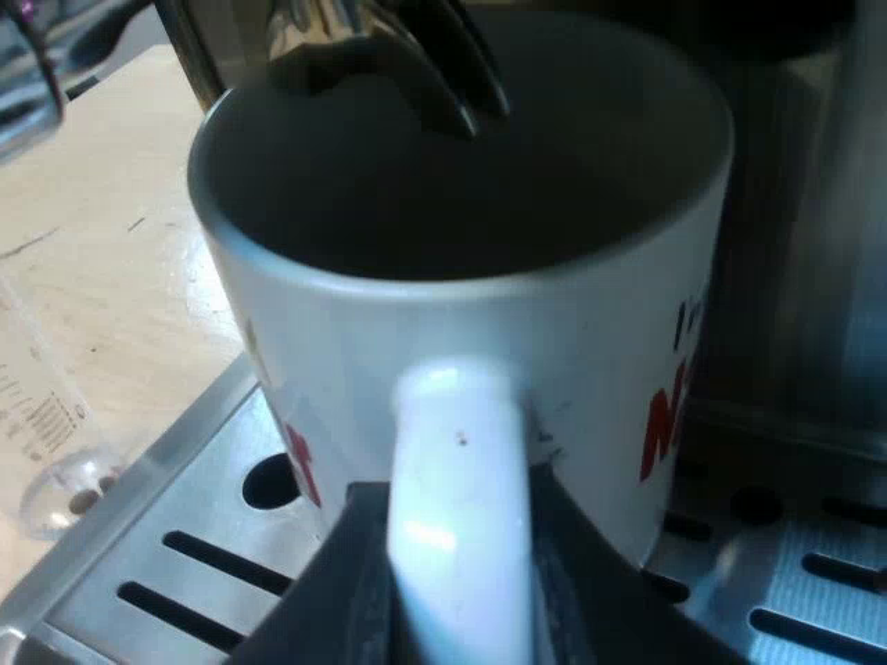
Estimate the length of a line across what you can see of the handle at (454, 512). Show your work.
Physical span ≈ 1.6 cm
Opposite edges: (388, 513), (528, 511)
Span in pixels = √((528 − 388)² + (513 − 511)²) = 140 px
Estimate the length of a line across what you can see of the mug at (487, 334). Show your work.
Physical span ≈ 7.5 cm
Opposite edges: (273, 413), (712, 253)
Span in pixels = √((712 − 273)² + (413 − 253)²) = 467 px
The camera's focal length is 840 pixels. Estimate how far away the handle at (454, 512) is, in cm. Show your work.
Depth = focal length × physical span ÷ span in pixels = 840 × 1.6 ÷ 140 = 9.6 cm
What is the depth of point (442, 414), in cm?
10.6
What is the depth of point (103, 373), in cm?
36.0
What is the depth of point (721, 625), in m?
0.165
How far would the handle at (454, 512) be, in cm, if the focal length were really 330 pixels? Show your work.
Depth = focal length × physical span ÷ span in pixels = 330 × 1.6 ÷ 140 = 3.8 cm
